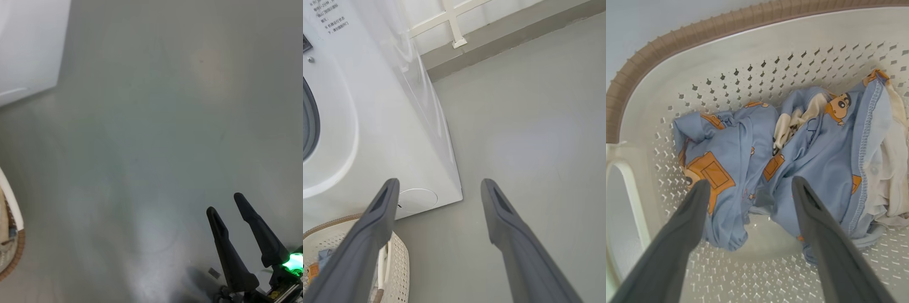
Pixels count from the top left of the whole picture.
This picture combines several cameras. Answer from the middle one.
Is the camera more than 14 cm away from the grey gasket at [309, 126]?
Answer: yes
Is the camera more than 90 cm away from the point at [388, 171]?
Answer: no
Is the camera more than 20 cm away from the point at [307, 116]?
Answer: yes
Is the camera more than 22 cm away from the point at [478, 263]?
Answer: yes
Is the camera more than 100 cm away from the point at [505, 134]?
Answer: no
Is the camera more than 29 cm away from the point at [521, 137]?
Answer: yes
